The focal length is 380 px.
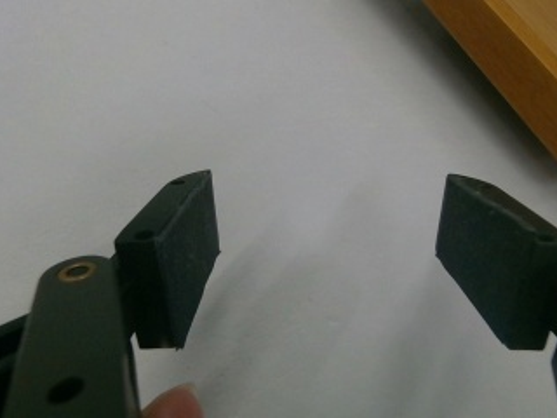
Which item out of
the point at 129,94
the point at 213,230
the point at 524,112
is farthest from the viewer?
the point at 129,94

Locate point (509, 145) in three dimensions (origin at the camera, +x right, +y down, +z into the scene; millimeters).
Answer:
(99, -27, 155)

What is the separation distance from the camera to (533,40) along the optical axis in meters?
0.129

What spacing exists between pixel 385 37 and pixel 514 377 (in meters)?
0.159

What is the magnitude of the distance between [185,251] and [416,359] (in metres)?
0.078

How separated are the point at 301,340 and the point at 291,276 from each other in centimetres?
2.1

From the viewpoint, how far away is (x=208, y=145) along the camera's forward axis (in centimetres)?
15.0

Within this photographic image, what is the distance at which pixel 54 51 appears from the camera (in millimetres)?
174

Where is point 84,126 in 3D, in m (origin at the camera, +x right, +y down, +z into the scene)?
(-0.076, -0.033, 0.154)

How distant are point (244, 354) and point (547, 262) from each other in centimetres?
8.2

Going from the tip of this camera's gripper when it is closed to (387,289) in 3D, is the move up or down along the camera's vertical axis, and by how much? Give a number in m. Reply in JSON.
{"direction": "down", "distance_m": 0.031}

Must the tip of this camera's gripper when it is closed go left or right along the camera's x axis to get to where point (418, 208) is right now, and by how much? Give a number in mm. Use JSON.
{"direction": "right", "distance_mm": 41}

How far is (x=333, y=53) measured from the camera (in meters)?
0.180

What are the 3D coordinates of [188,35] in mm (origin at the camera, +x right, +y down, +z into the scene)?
(-42, -83, 182)

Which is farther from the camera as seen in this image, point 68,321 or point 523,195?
point 523,195

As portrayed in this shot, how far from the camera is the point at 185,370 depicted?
0.361ft

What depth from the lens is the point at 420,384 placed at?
0.356 ft

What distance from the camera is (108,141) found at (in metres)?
0.150

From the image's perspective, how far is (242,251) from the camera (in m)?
0.129

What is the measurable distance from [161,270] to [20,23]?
0.581 ft

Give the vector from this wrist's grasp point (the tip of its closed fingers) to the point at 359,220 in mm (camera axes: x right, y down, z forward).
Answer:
(18, 9, 28)

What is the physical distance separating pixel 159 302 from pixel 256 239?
0.059 metres

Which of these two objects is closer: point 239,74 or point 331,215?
point 331,215

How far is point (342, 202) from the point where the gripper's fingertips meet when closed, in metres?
0.034

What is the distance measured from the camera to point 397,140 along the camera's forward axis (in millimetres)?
155

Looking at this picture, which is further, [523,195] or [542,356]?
[523,195]

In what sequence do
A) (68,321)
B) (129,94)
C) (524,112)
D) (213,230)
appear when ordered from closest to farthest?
(68,321), (213,230), (524,112), (129,94)
